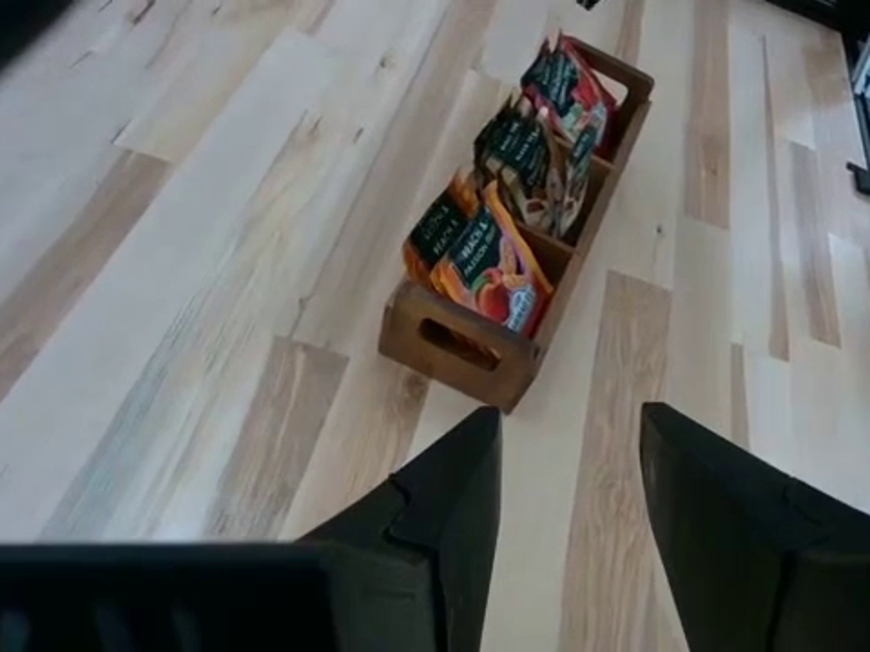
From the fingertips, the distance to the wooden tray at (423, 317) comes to 7.0 in.
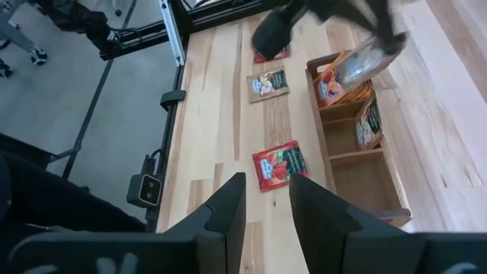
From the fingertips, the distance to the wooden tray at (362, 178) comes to 10.5 in.
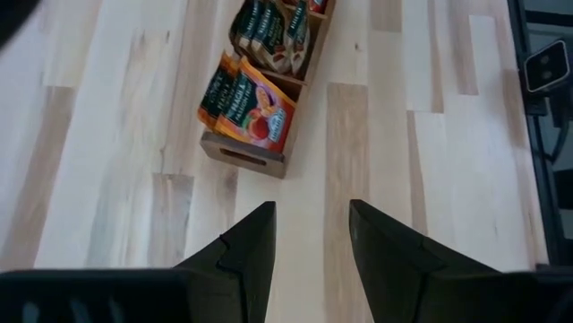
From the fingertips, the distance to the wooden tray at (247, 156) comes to 6.3 in.
